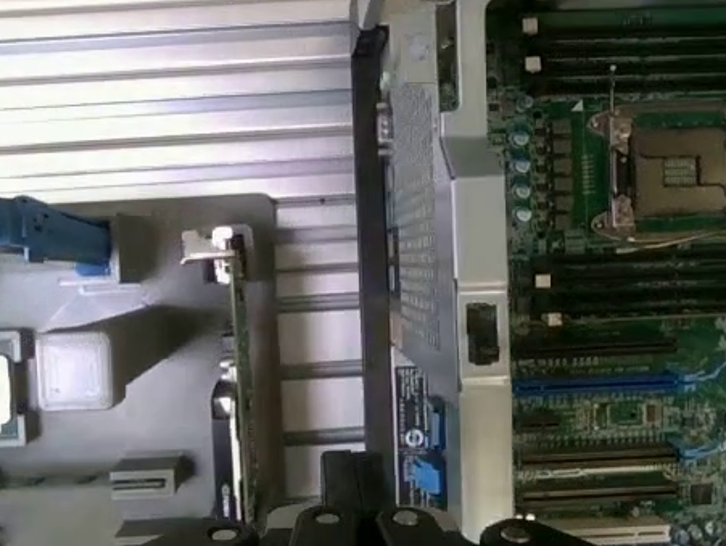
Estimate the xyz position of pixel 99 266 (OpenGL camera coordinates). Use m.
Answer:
(-0.135, 0.003, -0.314)

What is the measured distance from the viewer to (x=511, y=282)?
0.359m

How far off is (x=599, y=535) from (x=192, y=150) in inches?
12.34

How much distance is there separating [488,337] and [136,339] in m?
0.150

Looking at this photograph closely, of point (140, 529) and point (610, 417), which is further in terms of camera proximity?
point (610, 417)

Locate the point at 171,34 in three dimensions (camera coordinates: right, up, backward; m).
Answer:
(-0.112, 0.140, -0.362)

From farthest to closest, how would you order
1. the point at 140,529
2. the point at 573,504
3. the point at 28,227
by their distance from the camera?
the point at 573,504 → the point at 140,529 → the point at 28,227

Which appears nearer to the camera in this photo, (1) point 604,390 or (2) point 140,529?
(2) point 140,529

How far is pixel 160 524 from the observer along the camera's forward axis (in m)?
0.345

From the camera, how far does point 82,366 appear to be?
21.6 centimetres

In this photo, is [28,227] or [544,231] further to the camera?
[544,231]

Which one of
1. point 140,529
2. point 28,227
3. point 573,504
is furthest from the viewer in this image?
point 573,504

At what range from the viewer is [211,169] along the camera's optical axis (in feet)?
1.198

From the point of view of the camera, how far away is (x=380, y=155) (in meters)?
0.350

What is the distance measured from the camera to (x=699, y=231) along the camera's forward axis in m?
0.366

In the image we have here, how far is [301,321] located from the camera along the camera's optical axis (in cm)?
37.0

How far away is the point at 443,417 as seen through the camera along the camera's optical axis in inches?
8.89

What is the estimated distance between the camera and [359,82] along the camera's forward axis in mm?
355

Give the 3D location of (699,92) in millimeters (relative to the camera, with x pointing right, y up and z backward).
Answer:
(185, 100, -367)

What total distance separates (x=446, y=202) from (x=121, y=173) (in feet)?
0.752

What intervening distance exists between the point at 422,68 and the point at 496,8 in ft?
0.528

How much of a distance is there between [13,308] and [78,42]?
0.524ft

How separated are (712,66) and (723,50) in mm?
11
